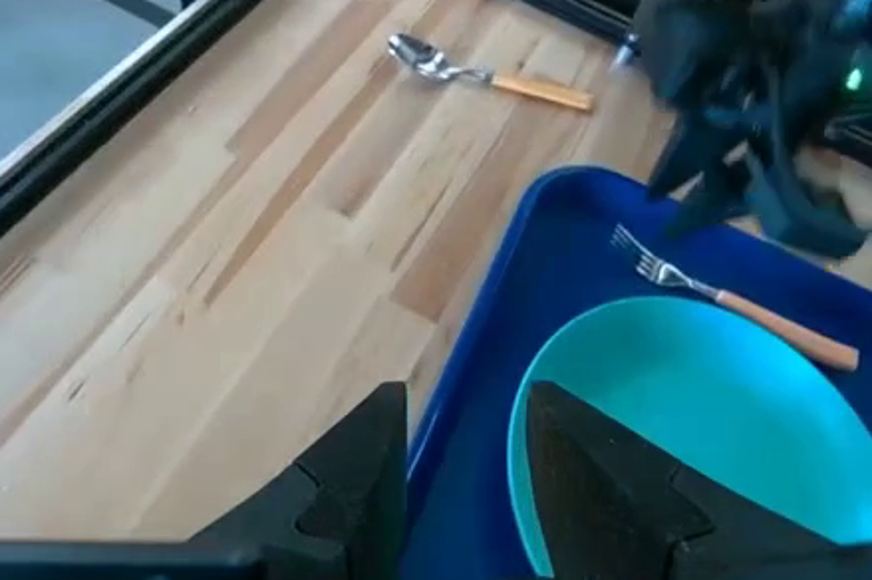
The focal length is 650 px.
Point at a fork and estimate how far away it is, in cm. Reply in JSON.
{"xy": [823, 346], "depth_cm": 48.5}
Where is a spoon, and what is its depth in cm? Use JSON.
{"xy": [414, 50], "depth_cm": 56.9}
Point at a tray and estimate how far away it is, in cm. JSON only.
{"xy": [559, 269], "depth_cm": 48.8}
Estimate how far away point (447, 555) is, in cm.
37.1
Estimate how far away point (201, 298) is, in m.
0.423
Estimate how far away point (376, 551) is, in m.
0.071
